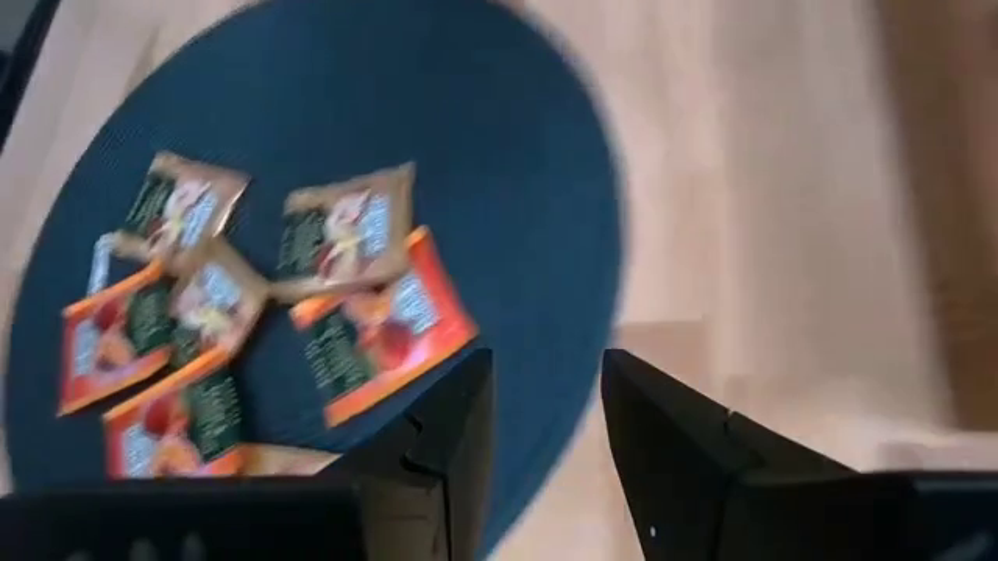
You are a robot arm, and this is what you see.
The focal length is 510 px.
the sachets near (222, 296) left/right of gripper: Left
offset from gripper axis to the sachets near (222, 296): Left 0.161 m, down 0.044 m
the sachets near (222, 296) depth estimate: 0.262 m
